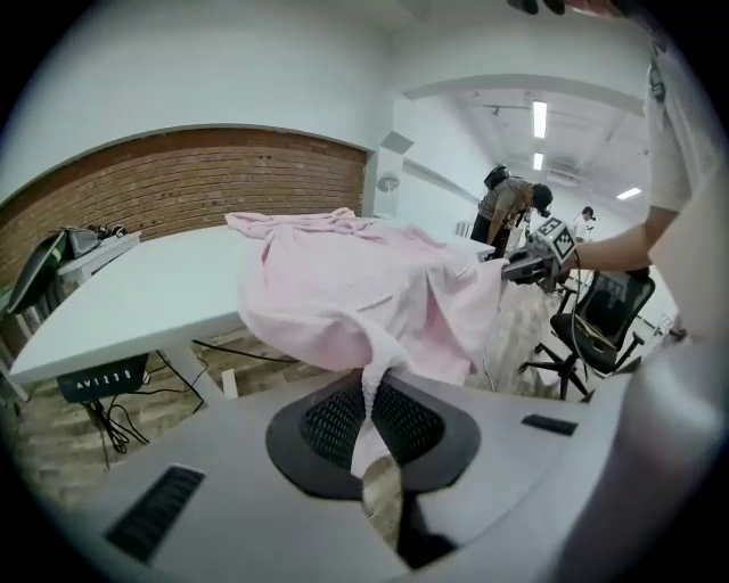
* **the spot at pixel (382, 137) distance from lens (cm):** 146
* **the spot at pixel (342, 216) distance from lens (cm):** 69
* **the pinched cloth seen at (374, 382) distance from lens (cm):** 9
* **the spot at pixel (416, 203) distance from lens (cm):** 260
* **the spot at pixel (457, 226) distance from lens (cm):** 408
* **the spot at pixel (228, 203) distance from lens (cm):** 106
